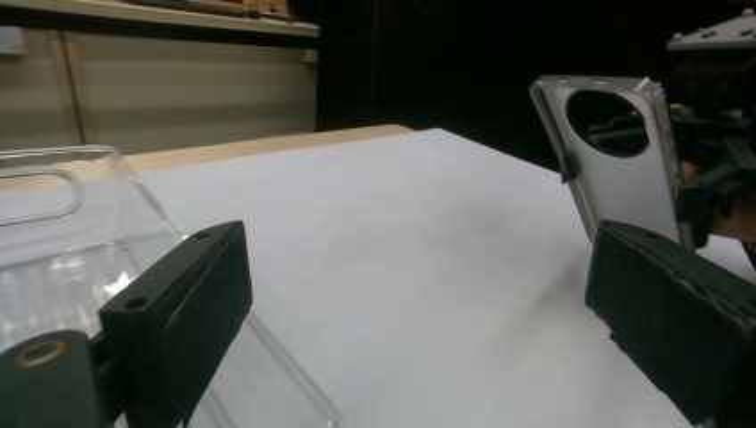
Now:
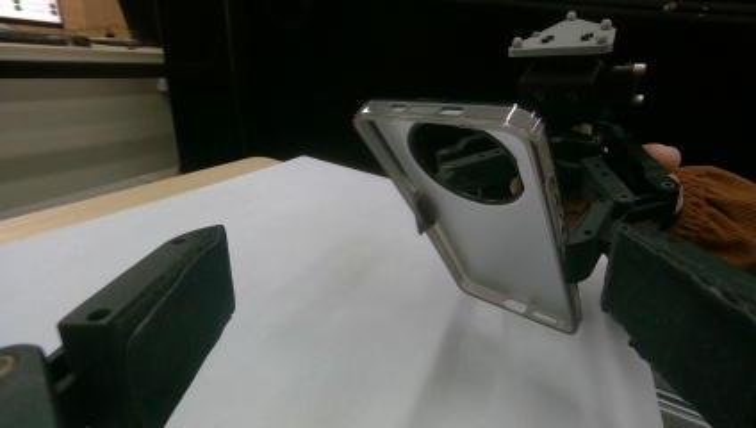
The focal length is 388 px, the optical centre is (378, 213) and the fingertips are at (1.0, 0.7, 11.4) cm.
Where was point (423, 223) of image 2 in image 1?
[567, 175]
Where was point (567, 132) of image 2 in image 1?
[715, 116]
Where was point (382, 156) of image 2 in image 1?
[544, 116]
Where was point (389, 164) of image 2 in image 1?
[549, 124]
